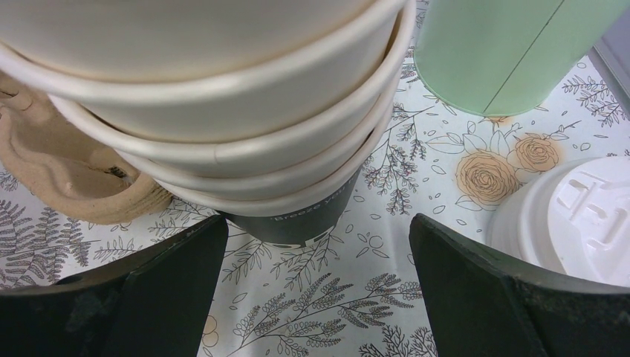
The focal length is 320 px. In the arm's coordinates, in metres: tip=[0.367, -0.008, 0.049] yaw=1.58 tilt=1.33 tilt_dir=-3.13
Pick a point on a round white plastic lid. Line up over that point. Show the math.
Round white plastic lid: at (589, 204)
Where the gripper would land: (316, 221)
Offset right in the picture ≈ 0.125 m
Offset up in the picture ≈ 0.005 m
Picture right, in the arm's axes = (cos(yaw), sin(yaw)) = (cos(1.58), sin(1.58)) = (-0.009, 1.000)
Picture up, in the arm's axes = (-sin(yaw), cos(yaw)) = (-1.000, -0.009)
Move = offset right × picture right + offset up × picture up = 0.125 × (-0.009, 1.000) + 0.005 × (-1.000, -0.009) = (-0.006, 0.125) m
New position = tip + move = (0.367, -0.008) + (-0.006, 0.125) = (0.361, 0.117) m
Distance to move = √((-0.006)² + 0.125²) = 0.125 m
Already lined up (within 0.02 m)? 0.125 ≥ 0.02, so no
